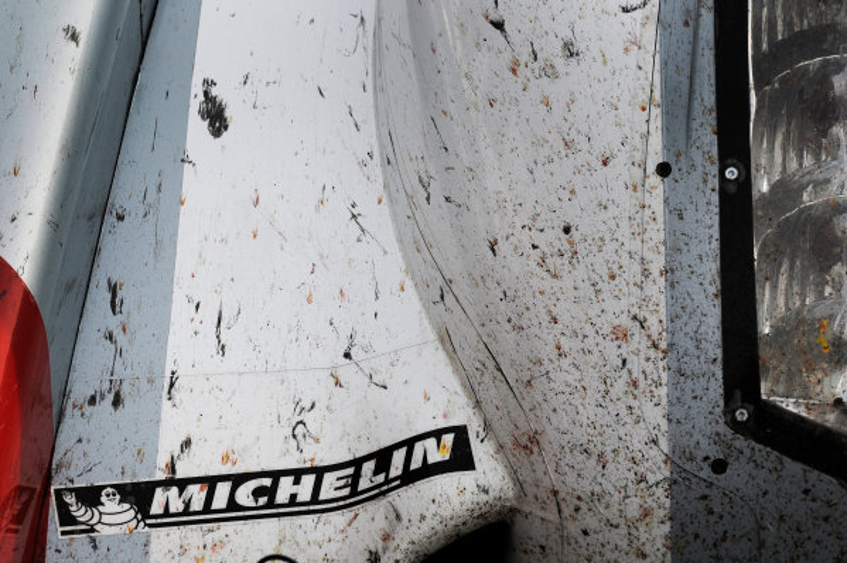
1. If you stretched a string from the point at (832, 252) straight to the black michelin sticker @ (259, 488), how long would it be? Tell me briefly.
approx 1.6 feet
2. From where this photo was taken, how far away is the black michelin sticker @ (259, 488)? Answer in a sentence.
It's about 4.1 feet away.
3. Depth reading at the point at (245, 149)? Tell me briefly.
About 4.2 feet.
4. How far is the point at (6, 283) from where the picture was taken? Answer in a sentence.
I'd estimate 4.0 feet.
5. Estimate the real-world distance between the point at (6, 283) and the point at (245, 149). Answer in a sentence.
They're about 0.8 feet apart.
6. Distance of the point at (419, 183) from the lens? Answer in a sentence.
It's roughly 4.2 feet from the lens.
